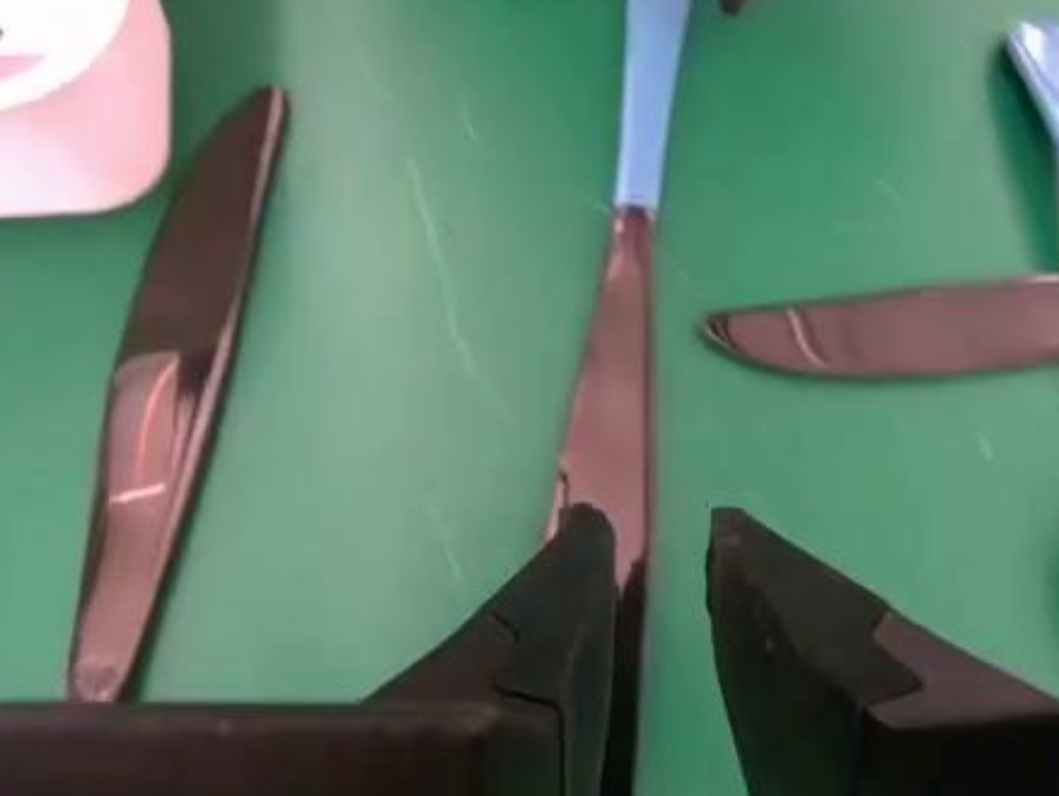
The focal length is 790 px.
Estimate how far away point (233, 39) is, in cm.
16.7
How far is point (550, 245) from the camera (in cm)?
16.1
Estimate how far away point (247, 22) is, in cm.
16.9
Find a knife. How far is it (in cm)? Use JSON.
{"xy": [187, 306], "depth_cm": 14.9}
